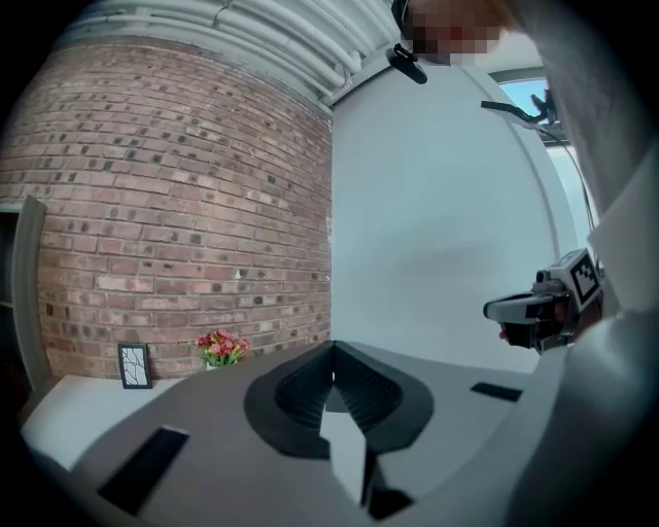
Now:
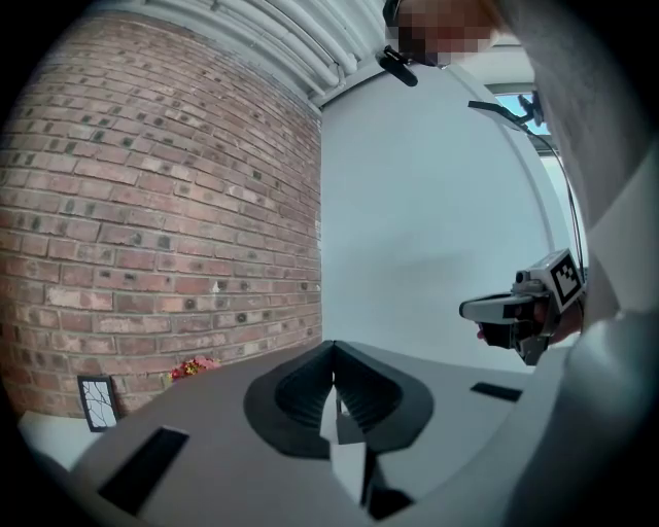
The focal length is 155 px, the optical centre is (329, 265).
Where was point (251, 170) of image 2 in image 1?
[266, 175]
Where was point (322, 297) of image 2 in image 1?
[331, 287]
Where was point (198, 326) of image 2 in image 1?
[222, 305]
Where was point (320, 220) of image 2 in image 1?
[331, 216]
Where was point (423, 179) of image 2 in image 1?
[425, 175]
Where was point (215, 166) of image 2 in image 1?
[235, 174]
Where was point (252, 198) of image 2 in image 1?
[268, 200]
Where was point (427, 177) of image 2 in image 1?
[429, 173]
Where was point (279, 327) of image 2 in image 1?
[291, 311]
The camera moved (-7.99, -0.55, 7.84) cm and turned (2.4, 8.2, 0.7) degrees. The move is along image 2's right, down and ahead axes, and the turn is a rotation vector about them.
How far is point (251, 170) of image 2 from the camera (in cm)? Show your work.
Match in image 1: (266, 175)
Lens distortion: too large to triangulate
Depth by eye ≈ 57.2 cm
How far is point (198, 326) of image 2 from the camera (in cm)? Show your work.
Match in image 1: (222, 305)
Lens distortion: too large to triangulate
Depth by eye ≈ 38.3 cm
